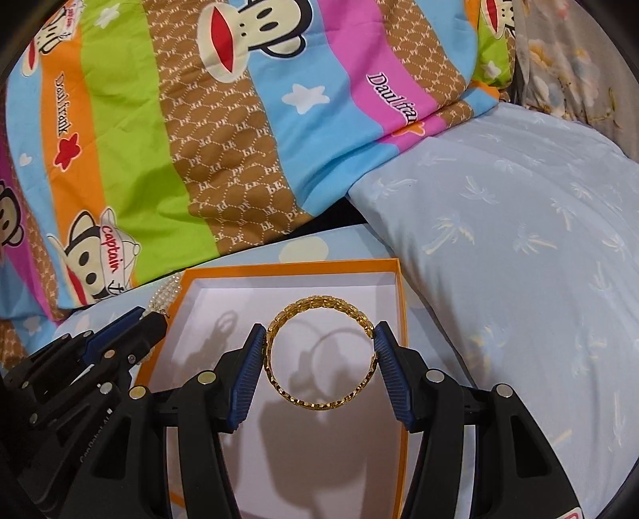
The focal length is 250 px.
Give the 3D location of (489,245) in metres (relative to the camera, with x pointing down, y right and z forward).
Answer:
(-0.019, 0.135, 0.166)

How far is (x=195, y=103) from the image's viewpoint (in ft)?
0.89

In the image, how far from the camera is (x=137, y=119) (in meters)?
0.25

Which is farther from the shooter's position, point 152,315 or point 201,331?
point 201,331

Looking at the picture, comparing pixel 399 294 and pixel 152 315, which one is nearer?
pixel 152 315

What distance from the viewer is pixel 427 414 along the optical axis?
62mm

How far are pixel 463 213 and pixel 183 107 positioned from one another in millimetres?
388

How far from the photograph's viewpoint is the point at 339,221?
30.0 centimetres

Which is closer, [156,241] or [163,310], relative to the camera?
[163,310]

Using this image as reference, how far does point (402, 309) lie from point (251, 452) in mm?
148

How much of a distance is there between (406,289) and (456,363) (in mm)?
75

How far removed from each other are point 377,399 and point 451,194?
0.20 m

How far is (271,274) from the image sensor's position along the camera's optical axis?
21.7 centimetres

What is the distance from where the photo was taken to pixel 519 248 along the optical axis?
6.17 inches

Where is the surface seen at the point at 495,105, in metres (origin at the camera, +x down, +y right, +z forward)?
(-0.382, 0.406, 0.373)

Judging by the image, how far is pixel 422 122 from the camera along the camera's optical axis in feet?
0.98

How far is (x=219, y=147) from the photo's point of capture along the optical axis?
283mm

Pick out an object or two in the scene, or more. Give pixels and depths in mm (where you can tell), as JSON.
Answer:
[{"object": "pearl bracelet", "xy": [164, 296]}, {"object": "pale blue pillow", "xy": [519, 238], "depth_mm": 162}, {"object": "gold bangle", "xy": [320, 355]}]
